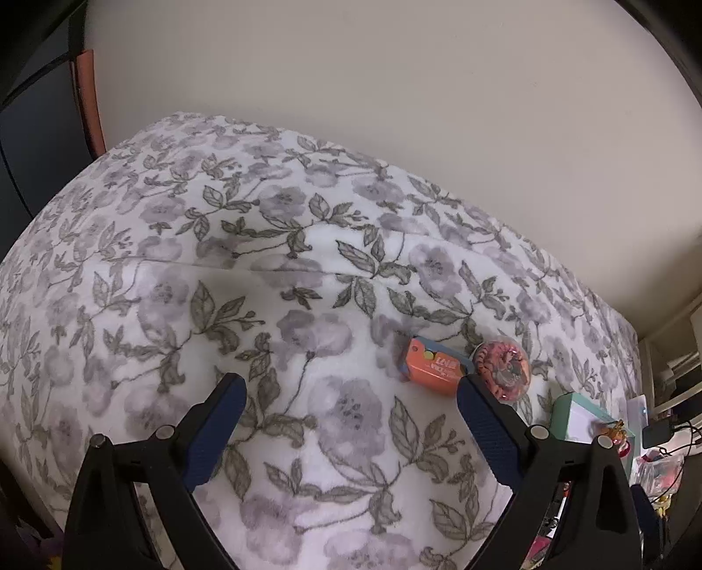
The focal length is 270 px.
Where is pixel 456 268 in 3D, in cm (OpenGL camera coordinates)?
(12.8, 3.9, -30.7)

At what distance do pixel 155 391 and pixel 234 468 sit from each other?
0.313ft

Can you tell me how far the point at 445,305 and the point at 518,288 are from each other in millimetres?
136

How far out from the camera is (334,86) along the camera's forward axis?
356 mm

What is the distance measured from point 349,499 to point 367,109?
519 millimetres

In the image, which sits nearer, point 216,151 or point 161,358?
point 161,358

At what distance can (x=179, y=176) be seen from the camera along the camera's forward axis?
324 millimetres

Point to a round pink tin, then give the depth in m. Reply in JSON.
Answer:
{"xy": [503, 368], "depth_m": 0.227}

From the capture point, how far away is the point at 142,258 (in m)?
0.239

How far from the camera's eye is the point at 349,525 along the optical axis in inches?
6.27

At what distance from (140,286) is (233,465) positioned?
0.665 ft

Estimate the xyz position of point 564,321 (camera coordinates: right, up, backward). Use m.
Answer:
(0.321, -0.030, -0.311)

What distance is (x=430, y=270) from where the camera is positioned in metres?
0.298

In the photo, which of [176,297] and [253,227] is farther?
[253,227]

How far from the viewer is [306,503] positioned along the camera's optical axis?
0.165 m

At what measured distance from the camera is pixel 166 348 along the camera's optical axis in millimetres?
202

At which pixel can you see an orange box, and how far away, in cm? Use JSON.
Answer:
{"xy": [432, 366], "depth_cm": 22.1}

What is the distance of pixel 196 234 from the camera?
0.899 feet
